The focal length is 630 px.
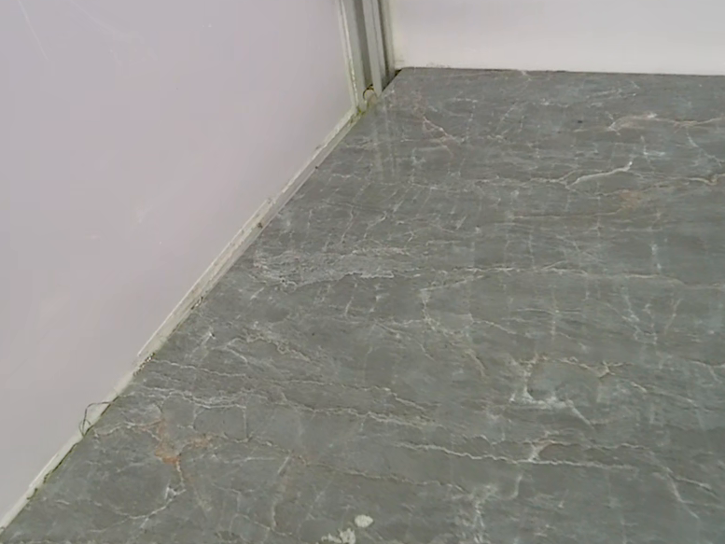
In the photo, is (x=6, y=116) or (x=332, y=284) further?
(x=332, y=284)

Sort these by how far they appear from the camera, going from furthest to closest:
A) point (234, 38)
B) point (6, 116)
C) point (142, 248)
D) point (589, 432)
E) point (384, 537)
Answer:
point (234, 38)
point (142, 248)
point (6, 116)
point (589, 432)
point (384, 537)

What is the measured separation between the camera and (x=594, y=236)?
0.39 metres

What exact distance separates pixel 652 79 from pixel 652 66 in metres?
0.04

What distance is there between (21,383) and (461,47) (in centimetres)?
45.8

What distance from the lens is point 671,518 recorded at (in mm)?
255

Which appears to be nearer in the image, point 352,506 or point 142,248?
point 352,506

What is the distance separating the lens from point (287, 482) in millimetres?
288

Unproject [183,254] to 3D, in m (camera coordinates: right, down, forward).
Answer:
(-0.134, -0.011, 0.456)

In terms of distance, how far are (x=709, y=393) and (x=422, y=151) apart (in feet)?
0.85

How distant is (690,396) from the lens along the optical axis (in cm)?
29.7

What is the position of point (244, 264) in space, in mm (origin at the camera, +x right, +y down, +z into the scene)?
(-80, -4, 418)

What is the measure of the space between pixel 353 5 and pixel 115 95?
11.02 inches

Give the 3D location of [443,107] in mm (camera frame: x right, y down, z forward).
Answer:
(62, -123, 533)

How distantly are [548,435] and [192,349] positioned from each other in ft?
0.65

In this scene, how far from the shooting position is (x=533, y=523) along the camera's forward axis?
260 mm

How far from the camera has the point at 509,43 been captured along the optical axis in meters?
0.58

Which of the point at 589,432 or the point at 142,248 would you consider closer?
the point at 589,432

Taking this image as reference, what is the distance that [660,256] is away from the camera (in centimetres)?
36.8

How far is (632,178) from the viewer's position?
1.388 ft

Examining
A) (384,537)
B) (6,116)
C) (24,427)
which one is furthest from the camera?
(24,427)

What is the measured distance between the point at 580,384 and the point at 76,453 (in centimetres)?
25.8

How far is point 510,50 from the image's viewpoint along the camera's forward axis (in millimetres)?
584
